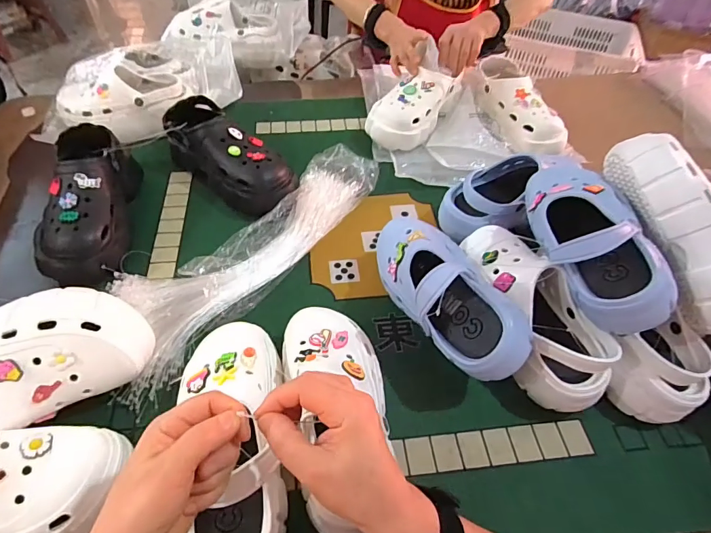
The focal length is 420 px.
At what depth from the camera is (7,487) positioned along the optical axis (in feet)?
1.23

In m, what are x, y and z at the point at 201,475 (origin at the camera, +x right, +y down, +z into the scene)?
(-0.105, 0.142, 0.288)

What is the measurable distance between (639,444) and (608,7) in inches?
93.03

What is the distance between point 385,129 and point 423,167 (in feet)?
0.34

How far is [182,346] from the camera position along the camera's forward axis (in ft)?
1.76

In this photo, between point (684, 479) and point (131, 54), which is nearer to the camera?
point (684, 479)

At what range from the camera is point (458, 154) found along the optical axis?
76.9cm

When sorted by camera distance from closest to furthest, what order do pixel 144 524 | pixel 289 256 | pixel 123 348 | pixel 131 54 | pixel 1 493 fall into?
pixel 144 524
pixel 1 493
pixel 123 348
pixel 289 256
pixel 131 54

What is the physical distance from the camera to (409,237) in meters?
0.54

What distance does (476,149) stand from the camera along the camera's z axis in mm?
772

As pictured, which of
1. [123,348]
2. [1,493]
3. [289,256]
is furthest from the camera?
[289,256]

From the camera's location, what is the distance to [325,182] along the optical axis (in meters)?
0.72

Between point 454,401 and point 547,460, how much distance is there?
11.8 cm

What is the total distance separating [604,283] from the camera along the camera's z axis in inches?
18.19

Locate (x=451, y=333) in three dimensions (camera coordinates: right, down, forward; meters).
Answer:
(0.110, 0.077, 0.487)

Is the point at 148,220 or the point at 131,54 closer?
the point at 148,220

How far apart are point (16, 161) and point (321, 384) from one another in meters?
0.81

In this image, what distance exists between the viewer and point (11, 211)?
2.302ft

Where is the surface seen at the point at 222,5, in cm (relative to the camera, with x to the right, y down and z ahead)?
(-31.1, -60.9, 99.1)

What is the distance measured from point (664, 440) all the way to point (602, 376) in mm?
120

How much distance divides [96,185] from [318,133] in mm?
418

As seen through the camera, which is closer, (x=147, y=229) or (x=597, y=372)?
(x=597, y=372)

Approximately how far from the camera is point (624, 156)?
51.3 cm
